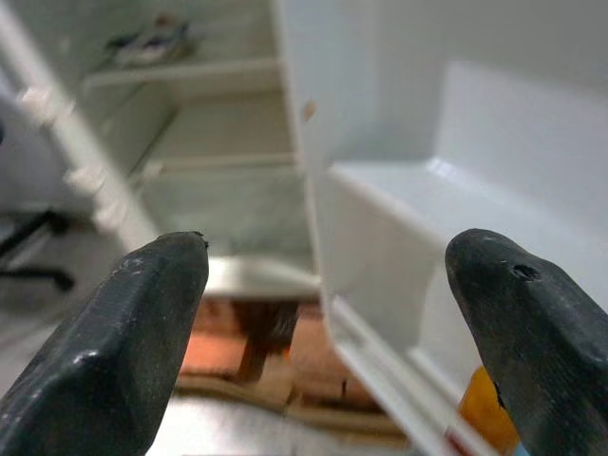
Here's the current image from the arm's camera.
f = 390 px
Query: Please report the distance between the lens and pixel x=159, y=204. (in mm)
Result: 756 mm
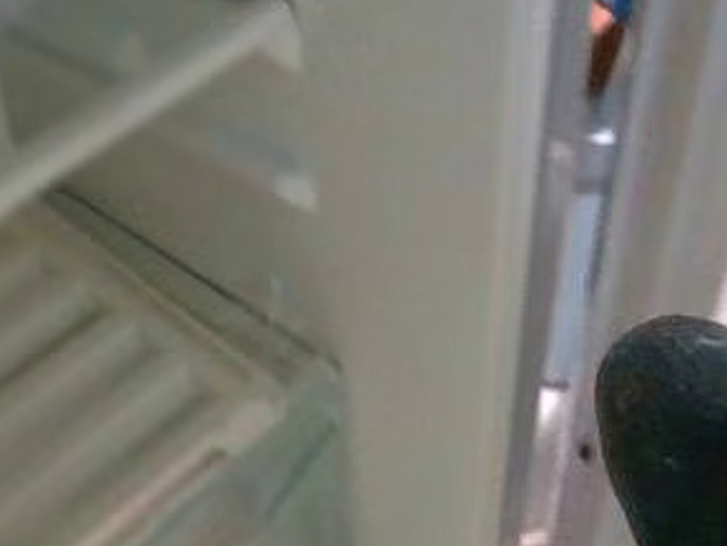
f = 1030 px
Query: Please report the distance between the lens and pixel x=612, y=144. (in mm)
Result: 308 mm
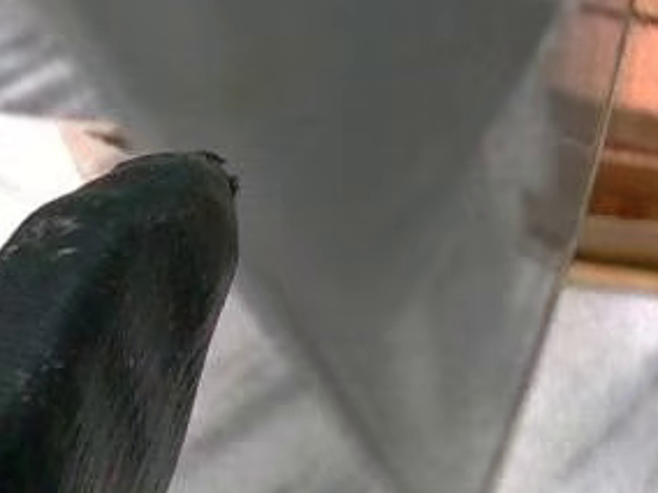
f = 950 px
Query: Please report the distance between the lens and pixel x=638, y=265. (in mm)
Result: 835 mm
